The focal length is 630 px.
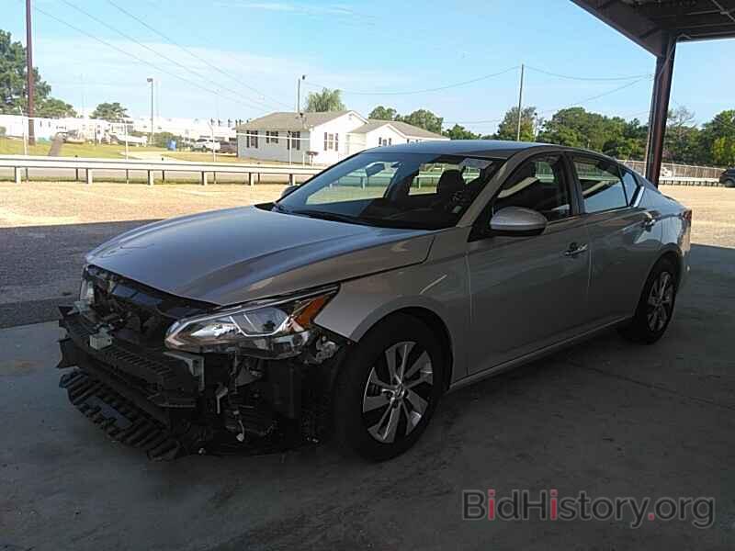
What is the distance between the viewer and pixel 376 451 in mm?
3107

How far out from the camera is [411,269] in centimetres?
316

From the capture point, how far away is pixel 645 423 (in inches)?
148

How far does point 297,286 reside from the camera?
2818 millimetres

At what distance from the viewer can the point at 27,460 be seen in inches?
123

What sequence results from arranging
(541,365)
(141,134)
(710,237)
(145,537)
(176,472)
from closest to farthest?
(145,537) → (176,472) → (541,365) → (710,237) → (141,134)

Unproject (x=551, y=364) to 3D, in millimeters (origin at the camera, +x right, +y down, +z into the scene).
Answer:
(1400, 674, 4777)

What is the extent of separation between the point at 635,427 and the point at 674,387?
0.89m

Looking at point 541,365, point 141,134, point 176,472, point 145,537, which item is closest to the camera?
point 145,537

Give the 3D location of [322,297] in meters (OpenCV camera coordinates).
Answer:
(-0.21, 0.10, 2.86)

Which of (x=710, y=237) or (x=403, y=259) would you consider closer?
(x=403, y=259)

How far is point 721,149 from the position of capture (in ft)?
228

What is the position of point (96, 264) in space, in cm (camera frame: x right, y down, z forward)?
(-144, -6, 335)

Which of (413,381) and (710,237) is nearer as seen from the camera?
(413,381)

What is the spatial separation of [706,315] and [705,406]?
8.78 feet

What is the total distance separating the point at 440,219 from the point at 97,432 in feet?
7.30

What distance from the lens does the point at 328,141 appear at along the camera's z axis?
54156 mm

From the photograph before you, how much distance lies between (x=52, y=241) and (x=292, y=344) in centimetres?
756

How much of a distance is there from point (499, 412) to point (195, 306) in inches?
80.4

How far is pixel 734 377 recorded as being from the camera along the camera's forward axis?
4.62 meters

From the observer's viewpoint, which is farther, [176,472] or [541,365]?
[541,365]

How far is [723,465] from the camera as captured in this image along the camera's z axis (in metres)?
3.31

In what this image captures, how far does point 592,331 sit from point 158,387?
309 cm
